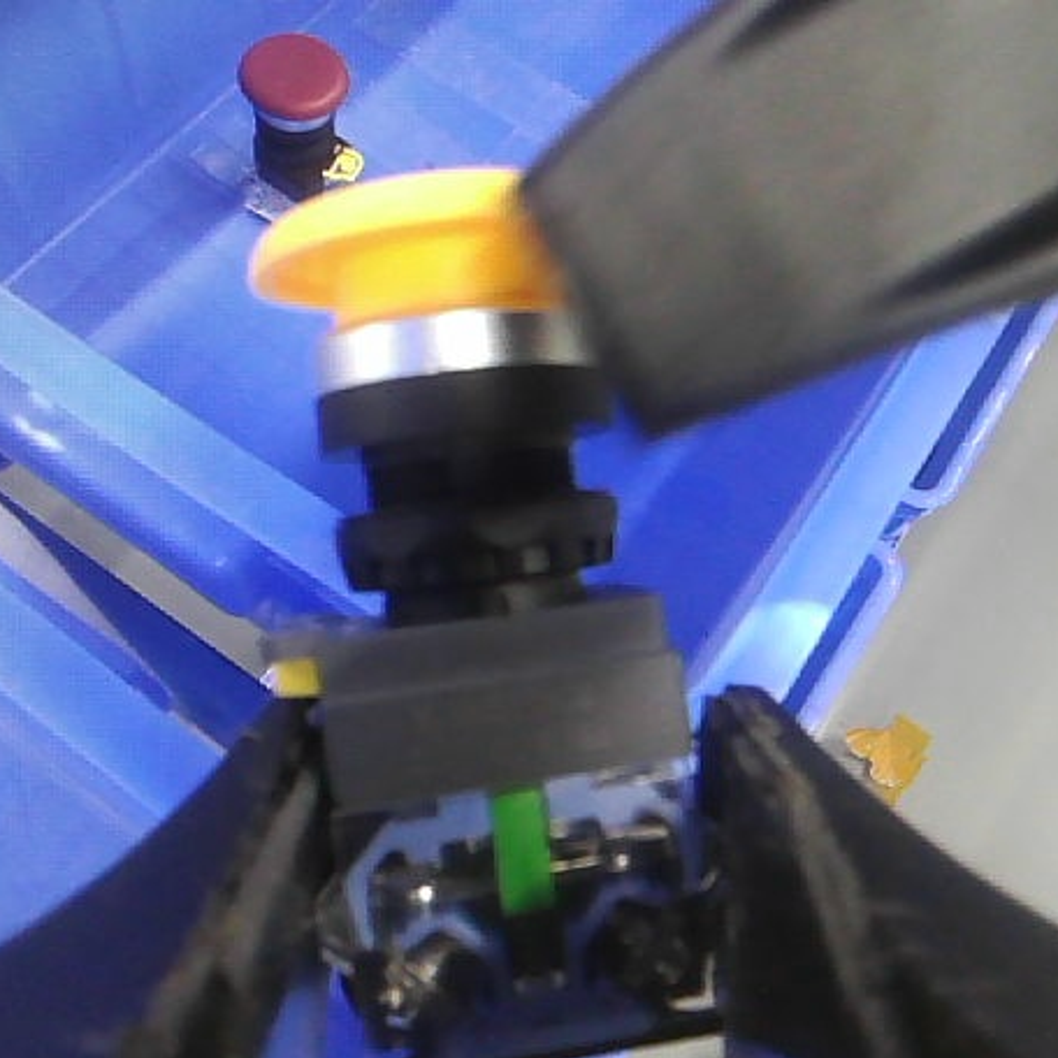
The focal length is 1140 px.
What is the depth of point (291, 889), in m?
0.086
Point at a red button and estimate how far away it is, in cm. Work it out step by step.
Position in the image: (293, 75)
Edges: (240, 76), (349, 76)
Apparent size = 349 − 240 = 109 px
True size ≈ 4.1 cm
Distance = focal length × true size / apparent size = 1140 × 4.1 / 109 = 42.9 cm
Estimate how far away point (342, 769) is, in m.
0.100
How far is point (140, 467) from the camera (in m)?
0.240
